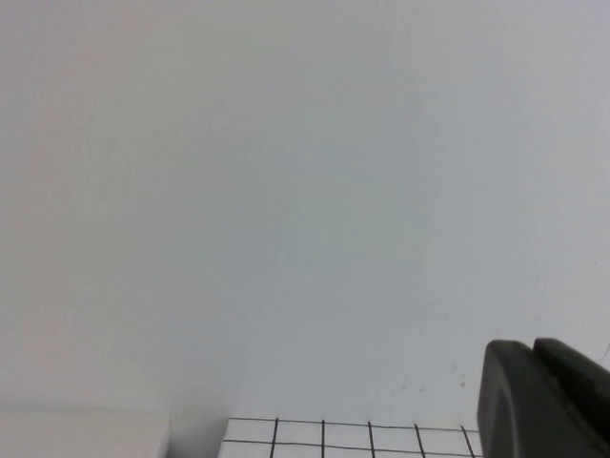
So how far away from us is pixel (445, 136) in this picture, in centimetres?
51 cm

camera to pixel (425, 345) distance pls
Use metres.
0.59 m

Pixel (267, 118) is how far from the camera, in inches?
20 in

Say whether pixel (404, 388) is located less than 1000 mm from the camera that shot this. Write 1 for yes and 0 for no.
1

